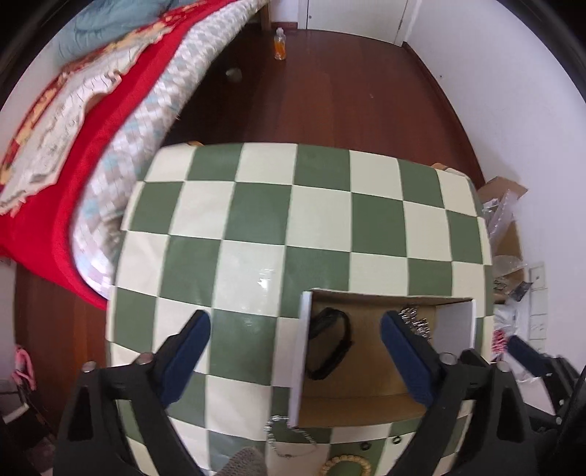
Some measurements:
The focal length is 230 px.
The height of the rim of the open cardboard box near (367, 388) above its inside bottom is 7 centimeters.
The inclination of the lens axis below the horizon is 72°.
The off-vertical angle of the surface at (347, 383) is 89°.
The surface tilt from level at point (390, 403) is 89°.
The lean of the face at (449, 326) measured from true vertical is 1°.
